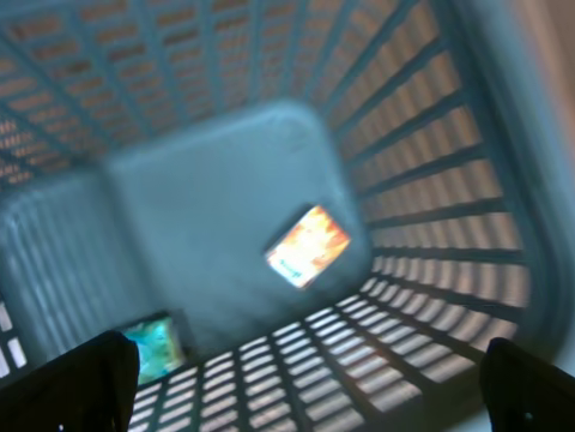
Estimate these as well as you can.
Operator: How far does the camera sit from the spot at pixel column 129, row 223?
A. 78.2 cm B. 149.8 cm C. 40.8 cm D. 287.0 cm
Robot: C. 40.8 cm
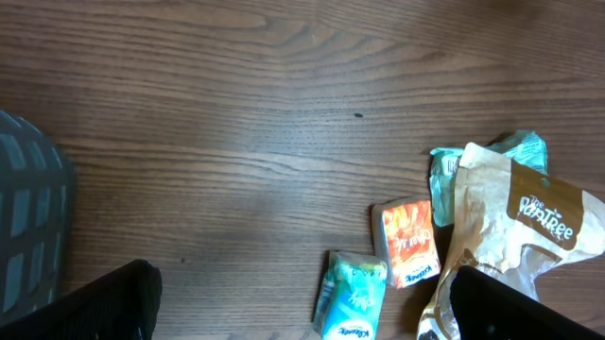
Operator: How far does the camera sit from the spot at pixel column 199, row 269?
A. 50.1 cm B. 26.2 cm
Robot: B. 26.2 cm
